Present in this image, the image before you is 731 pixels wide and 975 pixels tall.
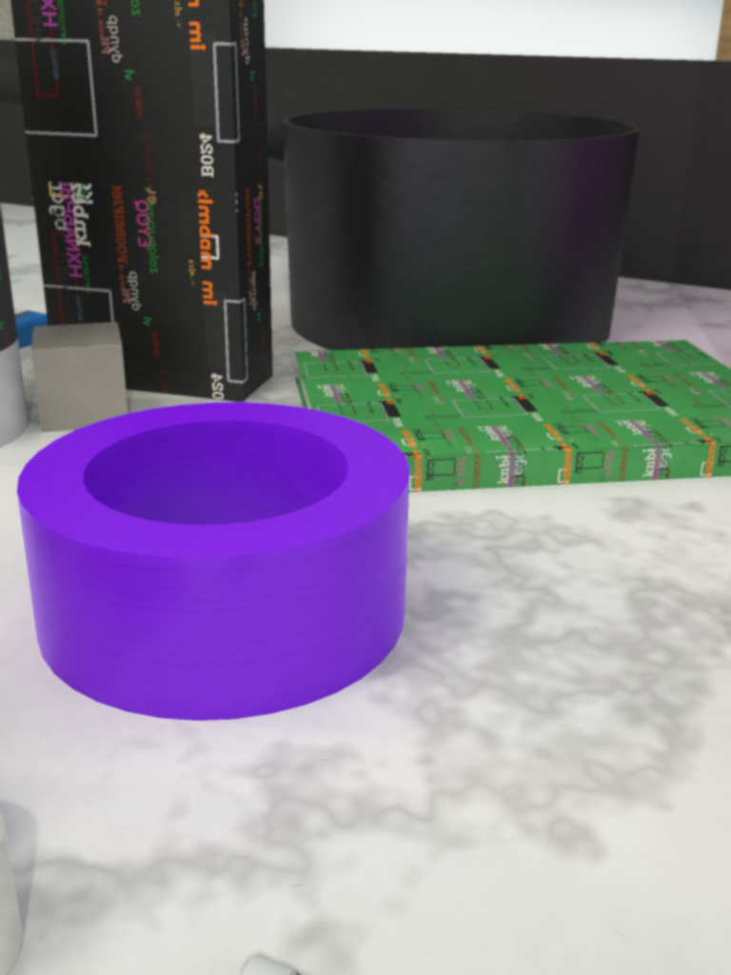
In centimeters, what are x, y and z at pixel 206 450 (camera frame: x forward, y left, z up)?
(33.7, 5.2, 1.2)

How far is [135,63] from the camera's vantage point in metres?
0.440

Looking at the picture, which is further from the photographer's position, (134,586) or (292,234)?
(292,234)

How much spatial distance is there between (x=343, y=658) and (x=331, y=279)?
1.041 ft

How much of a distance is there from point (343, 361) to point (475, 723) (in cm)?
26.9

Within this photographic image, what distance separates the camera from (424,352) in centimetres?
52.0

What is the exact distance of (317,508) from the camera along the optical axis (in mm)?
274

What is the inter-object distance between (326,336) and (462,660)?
0.308m

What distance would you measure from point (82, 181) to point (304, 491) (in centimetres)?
22.1

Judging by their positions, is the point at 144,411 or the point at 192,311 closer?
the point at 144,411

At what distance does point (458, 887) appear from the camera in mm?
218

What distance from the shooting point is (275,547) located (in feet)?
0.834

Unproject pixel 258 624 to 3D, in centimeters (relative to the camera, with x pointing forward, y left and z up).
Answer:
(25.9, 2.7, -3.4)

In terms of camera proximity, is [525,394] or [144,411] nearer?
[144,411]

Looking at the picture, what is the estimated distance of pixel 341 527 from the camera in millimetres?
265

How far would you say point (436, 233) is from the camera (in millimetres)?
514

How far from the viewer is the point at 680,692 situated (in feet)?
0.927
